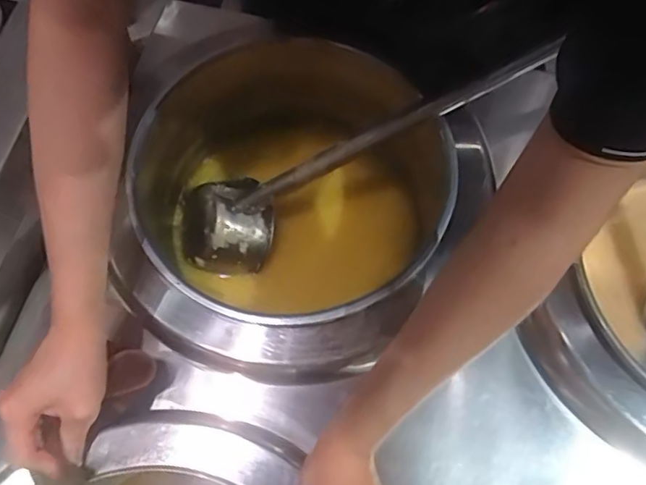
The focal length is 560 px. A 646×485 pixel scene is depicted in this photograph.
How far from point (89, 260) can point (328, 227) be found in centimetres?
28.9

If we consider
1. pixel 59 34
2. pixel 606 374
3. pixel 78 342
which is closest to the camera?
pixel 59 34

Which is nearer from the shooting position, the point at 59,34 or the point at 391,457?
the point at 59,34

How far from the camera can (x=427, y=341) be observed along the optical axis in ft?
1.168

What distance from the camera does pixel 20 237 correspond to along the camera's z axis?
1.491ft

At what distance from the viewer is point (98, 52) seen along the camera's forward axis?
35.7 centimetres

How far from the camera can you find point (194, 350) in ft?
1.606

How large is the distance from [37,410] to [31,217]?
16.8cm

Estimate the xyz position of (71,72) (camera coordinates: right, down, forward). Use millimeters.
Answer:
(-163, -110, 358)

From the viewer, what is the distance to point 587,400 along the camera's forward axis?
1.528 ft

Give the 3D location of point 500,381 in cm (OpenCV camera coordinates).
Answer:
(14.9, 11.7, 47.4)

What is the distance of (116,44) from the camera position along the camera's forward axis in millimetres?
367

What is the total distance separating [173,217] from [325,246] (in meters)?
0.170

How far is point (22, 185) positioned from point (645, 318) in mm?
582

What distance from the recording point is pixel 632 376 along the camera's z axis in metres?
0.448

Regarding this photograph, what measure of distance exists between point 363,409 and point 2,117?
1.153 ft

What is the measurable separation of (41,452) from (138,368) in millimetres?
88

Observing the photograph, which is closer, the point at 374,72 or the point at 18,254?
the point at 18,254

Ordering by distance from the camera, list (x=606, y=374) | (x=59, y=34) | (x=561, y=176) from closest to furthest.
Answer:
(x=561, y=176)
(x=59, y=34)
(x=606, y=374)

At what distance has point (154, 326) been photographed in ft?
1.613

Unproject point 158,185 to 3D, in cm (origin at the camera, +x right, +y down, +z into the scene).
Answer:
(-16.7, -5.7, 55.9)

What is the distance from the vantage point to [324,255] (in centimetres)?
61.0

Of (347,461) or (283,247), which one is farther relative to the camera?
(283,247)
